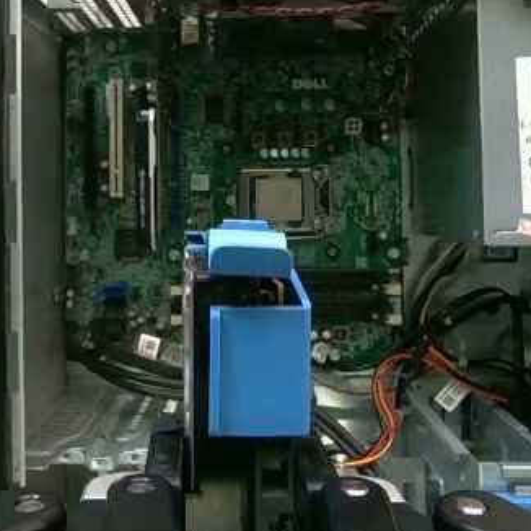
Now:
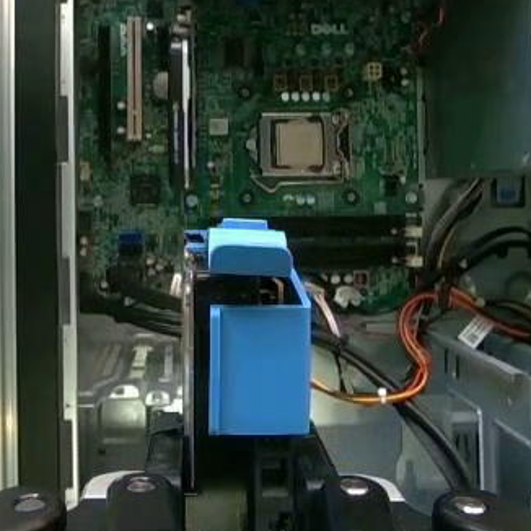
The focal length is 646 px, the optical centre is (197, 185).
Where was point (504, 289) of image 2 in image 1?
[495, 346]
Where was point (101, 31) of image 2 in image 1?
[87, 93]
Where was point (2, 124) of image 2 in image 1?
hidden
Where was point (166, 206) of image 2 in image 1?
[150, 259]
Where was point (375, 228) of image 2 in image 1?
[356, 284]
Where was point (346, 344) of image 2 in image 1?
hidden
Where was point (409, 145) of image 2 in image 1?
[392, 200]
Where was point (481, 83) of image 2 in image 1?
[446, 148]
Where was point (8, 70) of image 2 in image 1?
hidden
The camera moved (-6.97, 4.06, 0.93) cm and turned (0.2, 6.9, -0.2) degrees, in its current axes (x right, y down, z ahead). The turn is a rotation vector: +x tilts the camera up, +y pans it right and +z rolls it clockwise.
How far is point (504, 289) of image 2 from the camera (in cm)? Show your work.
Match in image 1: (495, 346)
Lens distortion: small
With the camera's turn undone = (495, 346) rotated by (-0.2, -6.9, 0.2) degrees = (405, 342)
Disparity in x = 405 - 504 = -99 px
Pixels from centre = 405 - 197 = 208 px
Depth = (focal length * move right - pixels from centre * move ahead) / disparity = (646 * (-6.97) - 208 * 0.93) / (-99) = (-4502.62 - 193.44) / (-99) = -4696.06 / (-99) = 47.4 cm
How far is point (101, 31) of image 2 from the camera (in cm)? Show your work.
Match in image 1: (87, 93)
Lens distortion: small
With the camera's turn undone = (87, 93) rotated by (-0.2, -6.9, 0.2) degrees = (5, 92)
Disparity in x = 5 - 101 = -96 px
Pixels from centre = 5 - 197 = -192 px
Depth = (focal length * move right - pixels from centre * move ahead) / disparity = (646 * (-6.97) - (-192) * 0.93) / (-96) = (-4502.62 - (-178.56)) / (-96) = -4324.06 / (-96) = 45.0 cm
